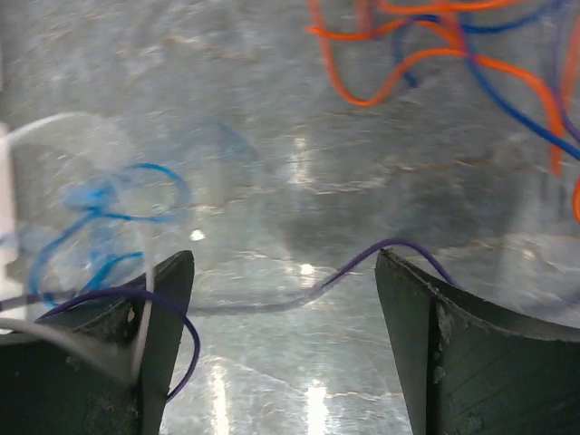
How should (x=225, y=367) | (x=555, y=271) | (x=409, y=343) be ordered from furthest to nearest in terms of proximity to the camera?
(x=225, y=367) → (x=555, y=271) → (x=409, y=343)

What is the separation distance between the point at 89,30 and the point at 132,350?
19.1 centimetres

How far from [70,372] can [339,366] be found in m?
0.141

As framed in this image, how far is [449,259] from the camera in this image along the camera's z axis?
149 mm

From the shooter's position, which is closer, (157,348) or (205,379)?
(157,348)

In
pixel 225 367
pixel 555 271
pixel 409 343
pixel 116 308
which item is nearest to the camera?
pixel 116 308

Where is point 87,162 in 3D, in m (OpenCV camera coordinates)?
(-0.126, -0.035, 0.220)

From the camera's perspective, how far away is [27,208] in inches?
10.00

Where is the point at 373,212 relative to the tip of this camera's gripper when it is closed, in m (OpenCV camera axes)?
(0.040, -0.021, 0.008)

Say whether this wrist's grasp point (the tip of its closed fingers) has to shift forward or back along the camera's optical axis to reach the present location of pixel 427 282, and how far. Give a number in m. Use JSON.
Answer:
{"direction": "back", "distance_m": 0.043}

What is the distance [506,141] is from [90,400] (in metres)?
0.152

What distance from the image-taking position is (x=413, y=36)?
13.7 cm

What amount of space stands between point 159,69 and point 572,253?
204 mm

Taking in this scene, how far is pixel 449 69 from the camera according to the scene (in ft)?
0.442

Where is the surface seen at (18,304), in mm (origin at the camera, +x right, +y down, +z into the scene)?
(-216, 69, 280)

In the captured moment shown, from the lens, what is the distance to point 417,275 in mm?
114

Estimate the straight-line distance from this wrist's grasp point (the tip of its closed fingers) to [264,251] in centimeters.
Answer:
3.6

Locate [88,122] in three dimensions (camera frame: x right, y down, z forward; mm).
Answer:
(-121, -58, 213)

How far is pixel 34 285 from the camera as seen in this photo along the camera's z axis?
10.65 inches

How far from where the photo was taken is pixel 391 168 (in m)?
0.151

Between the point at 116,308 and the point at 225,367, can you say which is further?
the point at 225,367

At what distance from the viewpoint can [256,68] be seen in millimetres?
165

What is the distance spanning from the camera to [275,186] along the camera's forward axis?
0.568ft

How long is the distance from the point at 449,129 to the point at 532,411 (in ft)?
0.349

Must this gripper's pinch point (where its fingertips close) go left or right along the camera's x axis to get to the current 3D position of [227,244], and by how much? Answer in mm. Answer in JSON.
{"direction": "left", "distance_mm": 31}

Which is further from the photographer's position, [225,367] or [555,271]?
[225,367]

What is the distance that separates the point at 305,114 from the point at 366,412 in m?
0.151
